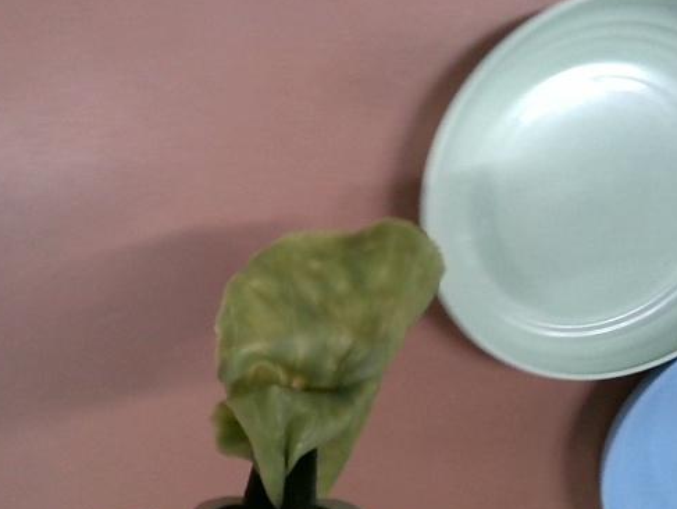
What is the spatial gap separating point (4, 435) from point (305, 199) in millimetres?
226

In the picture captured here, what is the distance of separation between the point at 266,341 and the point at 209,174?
0.147m

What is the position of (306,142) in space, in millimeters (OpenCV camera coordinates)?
(-16, -56, 275)

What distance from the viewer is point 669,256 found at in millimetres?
294

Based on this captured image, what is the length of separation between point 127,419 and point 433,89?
0.817 ft

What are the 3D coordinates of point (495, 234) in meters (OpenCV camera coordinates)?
(0.081, -0.010, 0.283)

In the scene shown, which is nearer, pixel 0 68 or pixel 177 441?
pixel 0 68

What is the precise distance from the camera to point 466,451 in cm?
33.1

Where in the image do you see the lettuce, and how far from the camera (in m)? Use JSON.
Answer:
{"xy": [319, 345], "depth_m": 0.155}

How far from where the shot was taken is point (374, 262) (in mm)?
172

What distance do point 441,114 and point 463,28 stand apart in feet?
0.133

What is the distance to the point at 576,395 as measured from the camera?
1.069 feet

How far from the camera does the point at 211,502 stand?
12.9 centimetres

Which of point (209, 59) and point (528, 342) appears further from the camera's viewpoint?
point (528, 342)

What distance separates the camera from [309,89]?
0.881 ft

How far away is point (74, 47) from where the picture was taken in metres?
0.256

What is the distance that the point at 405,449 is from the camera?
32.7cm
